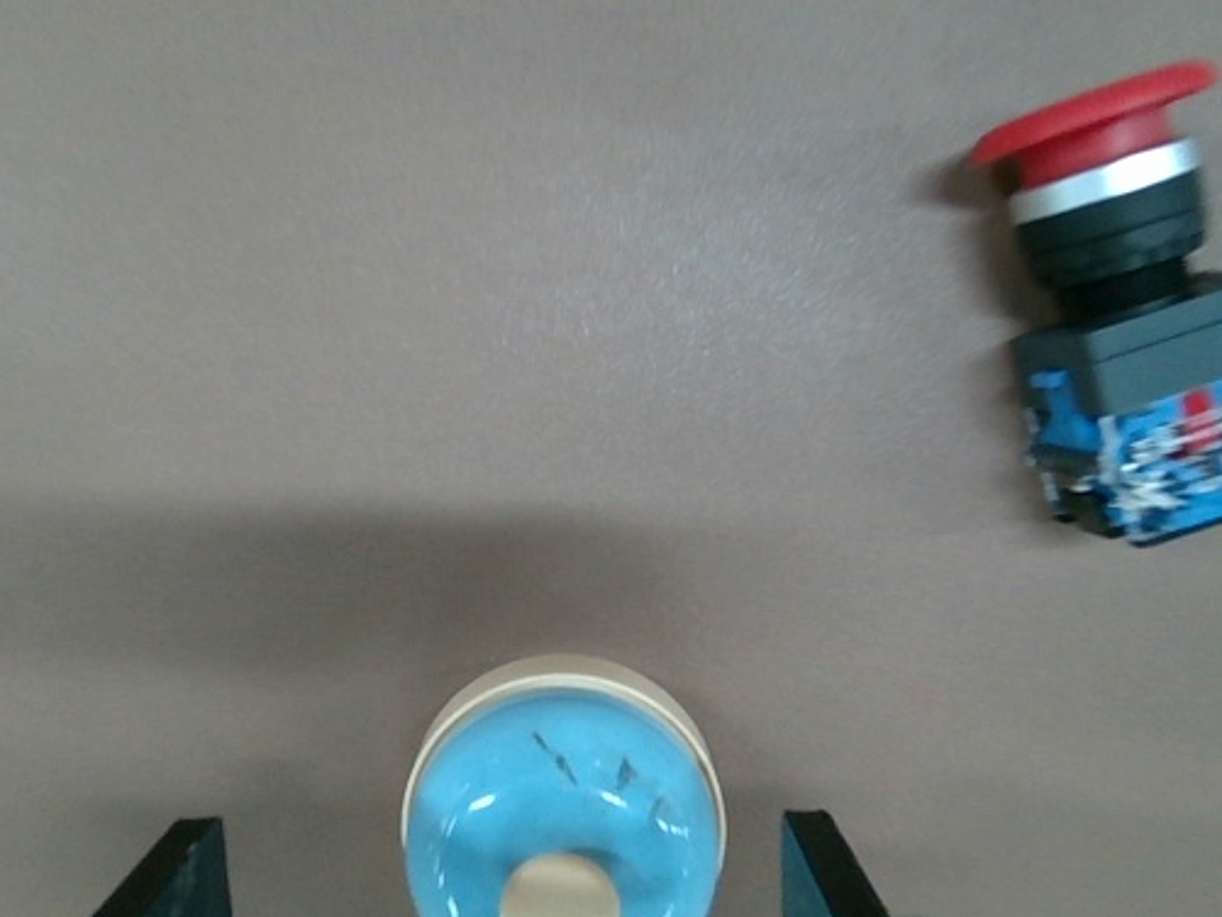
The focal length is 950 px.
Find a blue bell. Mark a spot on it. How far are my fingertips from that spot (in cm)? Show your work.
Where the fingertips would meet: pixel (504, 832), depth: about 16.4 cm
Blue bell: pixel (562, 869), depth: about 15.6 cm
Ahead = object depth - fingertip depth = 15.6 - 16.4 = -0.8 cm
Right of the fingertips: about 1.0 cm
Down from the fingertips: about 0.3 cm
Straight-line distance = sqrt(ahead^2 + right^2 + down^2) = sqrt((-0.8)^2 + 1.0^2 + 0.3^2) = 1.3 cm
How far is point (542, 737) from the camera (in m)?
0.166
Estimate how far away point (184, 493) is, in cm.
19.0
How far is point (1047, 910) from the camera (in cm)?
19.6
